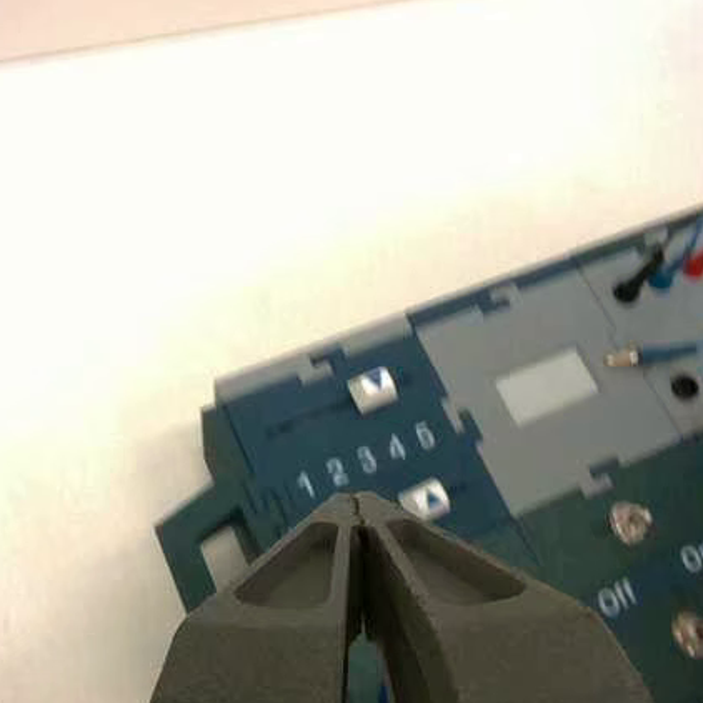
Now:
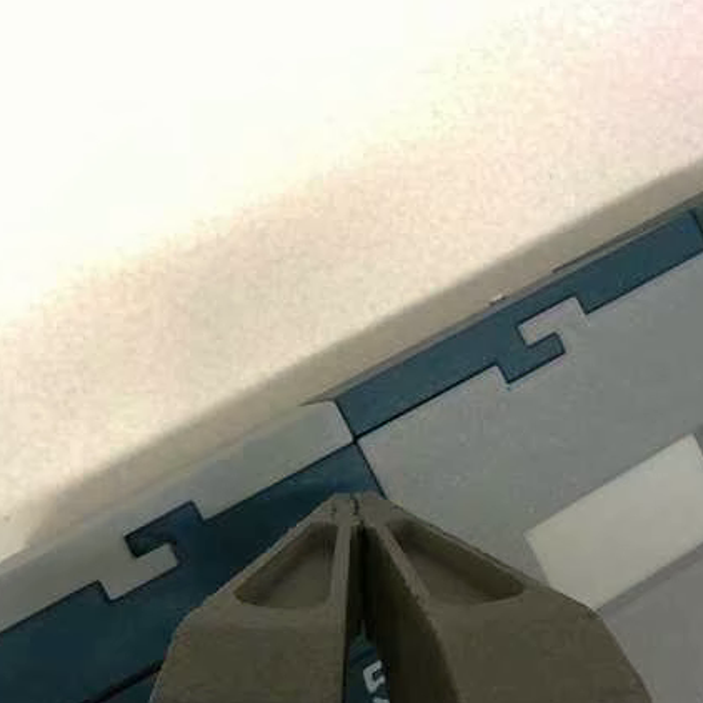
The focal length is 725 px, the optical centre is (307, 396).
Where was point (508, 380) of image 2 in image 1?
[484, 314]
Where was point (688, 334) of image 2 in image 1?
[569, 303]
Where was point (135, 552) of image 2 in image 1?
[314, 364]
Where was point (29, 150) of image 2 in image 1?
[235, 239]
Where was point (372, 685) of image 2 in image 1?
[421, 436]
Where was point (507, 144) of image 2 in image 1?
[488, 255]
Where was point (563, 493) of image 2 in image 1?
[511, 365]
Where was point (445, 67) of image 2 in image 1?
[454, 216]
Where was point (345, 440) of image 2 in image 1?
[409, 330]
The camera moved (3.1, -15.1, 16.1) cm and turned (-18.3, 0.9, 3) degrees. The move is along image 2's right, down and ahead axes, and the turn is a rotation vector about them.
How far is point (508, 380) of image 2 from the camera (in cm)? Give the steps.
In image 1: (484, 314)
Lens distortion: small
Corrected for the turn = (484, 314) rotated by (18.3, -0.9, -3) degrees = (477, 52)
Parallax in y = 52 − 380 = -328 px
Pixels from centre = 52 − 396 = -344 px
Depth = (focal length × move down − pixels from centre × move ahead) / parallax = (725 × (-15.1) − (-344) × 16.1) / (-328) = (-10947.5 − (-5538.4)) / (-328) = -5409.1 / (-328) = 16.5 cm
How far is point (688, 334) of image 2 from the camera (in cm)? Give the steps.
In image 1: (569, 303)
Lens distortion: small
Corrected for the turn = (569, 303) rotated by (18.3, -0.9, -3) degrees = (570, 35)
Parallax in y = 35 − 334 = -299 px
Pixels from centre = 35 − 396 = -361 px
Depth = (focal length × move down − pixels from centre × move ahead) / parallax = (725 × (-15.1) − (-361) × 16.1) / (-299) = (-10947.5 − (-5812.1)) / (-299) = -5135.4 / (-299) = 17.2 cm
